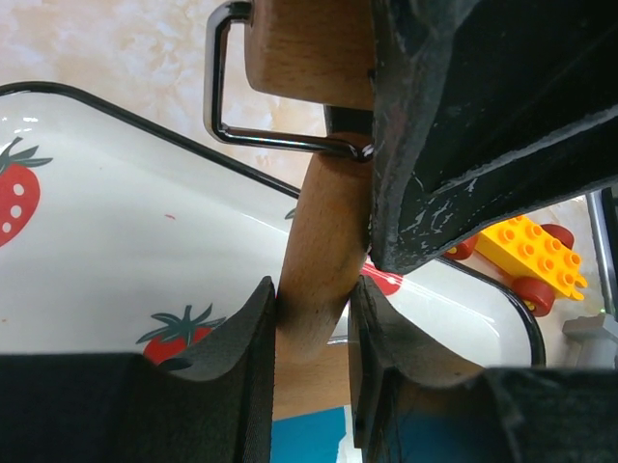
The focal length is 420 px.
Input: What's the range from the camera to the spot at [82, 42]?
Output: 10.2 in
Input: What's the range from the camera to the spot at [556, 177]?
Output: 3.3 in
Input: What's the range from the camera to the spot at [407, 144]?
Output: 2.4 in
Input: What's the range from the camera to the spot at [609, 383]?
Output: 1.3 in
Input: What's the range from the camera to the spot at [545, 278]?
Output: 10.2 in
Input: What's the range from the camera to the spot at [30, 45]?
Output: 9.8 in
